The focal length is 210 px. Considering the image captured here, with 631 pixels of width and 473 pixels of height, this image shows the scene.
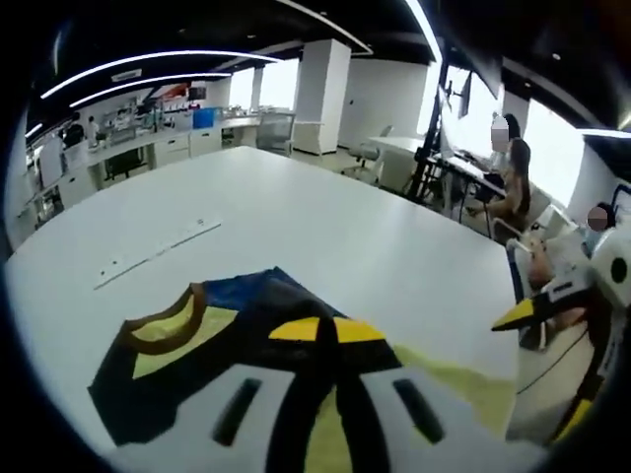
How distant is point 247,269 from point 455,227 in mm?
517

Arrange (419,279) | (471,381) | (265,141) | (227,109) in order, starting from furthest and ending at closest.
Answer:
1. (227,109)
2. (265,141)
3. (419,279)
4. (471,381)

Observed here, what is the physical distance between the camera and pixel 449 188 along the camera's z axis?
67.76 inches

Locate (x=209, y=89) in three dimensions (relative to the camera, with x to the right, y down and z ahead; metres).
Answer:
(-4.033, -5.051, 5.217)

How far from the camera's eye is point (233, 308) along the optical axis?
21.9 centimetres

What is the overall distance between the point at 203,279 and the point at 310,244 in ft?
0.60

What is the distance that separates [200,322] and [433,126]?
0.85m

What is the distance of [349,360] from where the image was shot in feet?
0.24

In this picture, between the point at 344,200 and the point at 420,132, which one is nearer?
the point at 344,200

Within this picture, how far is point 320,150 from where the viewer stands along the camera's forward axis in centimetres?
404.9

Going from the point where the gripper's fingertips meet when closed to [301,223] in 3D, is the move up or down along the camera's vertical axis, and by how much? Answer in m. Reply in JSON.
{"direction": "up", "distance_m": 0.069}

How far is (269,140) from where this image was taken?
242.0 cm

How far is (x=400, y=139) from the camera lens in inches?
104.30

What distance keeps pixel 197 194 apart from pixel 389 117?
4.83 m

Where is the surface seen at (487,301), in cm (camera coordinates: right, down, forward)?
(29.0, 12.1, 27.0)

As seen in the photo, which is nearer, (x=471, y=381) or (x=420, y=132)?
(x=471, y=381)

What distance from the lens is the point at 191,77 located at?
14.281 ft

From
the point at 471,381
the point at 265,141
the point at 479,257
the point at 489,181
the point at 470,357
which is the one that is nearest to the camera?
the point at 471,381

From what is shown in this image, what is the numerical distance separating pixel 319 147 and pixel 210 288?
413.9 cm

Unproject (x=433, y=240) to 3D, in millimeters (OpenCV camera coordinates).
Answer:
(240, 19, 413)

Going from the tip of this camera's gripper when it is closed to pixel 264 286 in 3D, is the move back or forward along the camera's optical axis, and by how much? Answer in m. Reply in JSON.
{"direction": "forward", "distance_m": 0.130}

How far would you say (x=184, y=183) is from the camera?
51.1 centimetres

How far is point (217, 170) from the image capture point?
0.62 meters

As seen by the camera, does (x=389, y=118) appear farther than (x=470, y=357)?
Yes

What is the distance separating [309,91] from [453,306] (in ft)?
15.12

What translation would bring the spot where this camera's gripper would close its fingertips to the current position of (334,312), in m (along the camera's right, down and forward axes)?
(0.016, 0.047, 0.116)

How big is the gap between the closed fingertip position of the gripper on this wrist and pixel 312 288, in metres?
0.15
